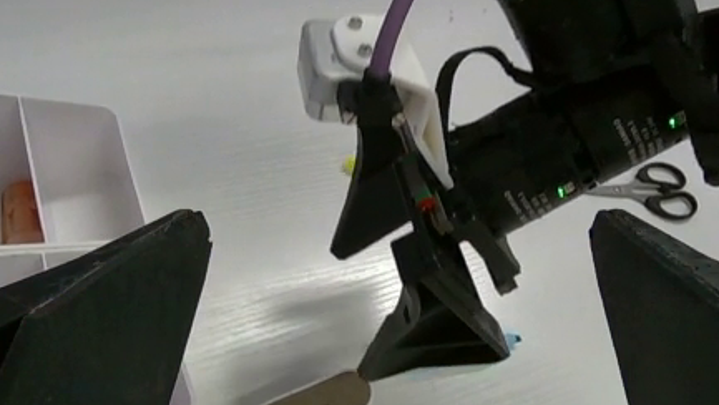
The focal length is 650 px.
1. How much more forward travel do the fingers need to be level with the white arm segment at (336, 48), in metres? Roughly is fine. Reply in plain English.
Moving straight along its axis, the tool tip reaches the level of the white arm segment at (336, 48) after 0.11 metres.
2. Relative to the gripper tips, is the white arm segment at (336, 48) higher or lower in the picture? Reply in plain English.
In the picture, the white arm segment at (336, 48) appears higher than the gripper tips.
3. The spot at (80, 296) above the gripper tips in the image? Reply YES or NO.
NO.
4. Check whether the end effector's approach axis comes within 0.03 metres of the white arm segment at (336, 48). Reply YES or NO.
NO
